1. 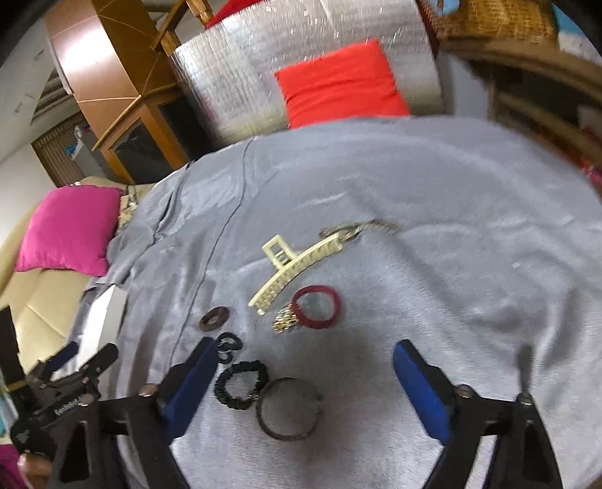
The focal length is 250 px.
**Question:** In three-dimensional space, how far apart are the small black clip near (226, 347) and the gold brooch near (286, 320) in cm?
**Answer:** 7.6 cm

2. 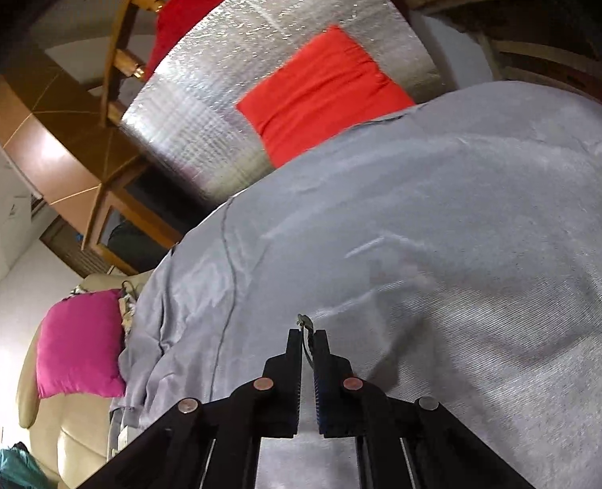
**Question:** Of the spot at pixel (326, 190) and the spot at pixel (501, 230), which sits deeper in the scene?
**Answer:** the spot at pixel (326, 190)

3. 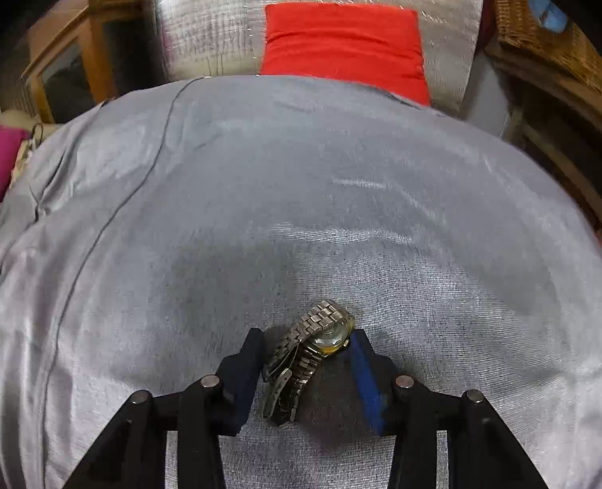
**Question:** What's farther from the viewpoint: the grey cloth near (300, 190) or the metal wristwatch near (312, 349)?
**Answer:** the grey cloth

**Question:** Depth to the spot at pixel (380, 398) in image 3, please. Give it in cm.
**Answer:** 6.5 cm

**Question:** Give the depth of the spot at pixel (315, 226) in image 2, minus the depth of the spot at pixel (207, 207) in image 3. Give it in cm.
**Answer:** 16.7 cm

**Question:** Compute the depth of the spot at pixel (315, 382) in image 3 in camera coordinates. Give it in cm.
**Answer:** 10.3 cm

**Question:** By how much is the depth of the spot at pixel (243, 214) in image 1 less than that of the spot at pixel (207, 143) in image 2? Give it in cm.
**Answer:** 30.9 cm

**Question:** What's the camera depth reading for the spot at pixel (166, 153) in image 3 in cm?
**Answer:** 27.9 cm

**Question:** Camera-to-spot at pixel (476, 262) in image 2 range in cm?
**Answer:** 15.5 cm

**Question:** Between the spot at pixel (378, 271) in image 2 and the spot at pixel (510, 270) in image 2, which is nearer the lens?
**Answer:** the spot at pixel (510, 270) in image 2

